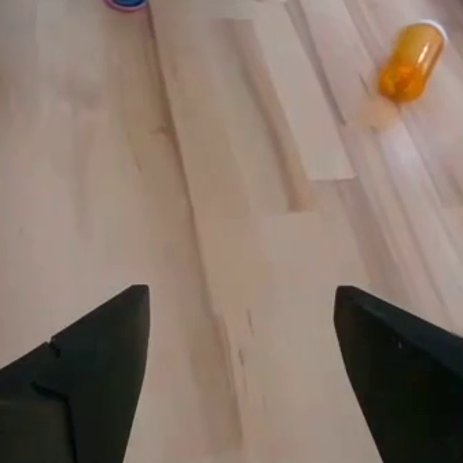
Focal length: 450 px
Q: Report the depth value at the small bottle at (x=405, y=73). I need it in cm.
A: The camera is 38.4 cm from the small bottle at (x=405, y=73).
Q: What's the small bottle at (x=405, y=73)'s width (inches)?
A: Roughly 1.5 in.
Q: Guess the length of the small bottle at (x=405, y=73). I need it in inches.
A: Around 3.1 in, longest side.
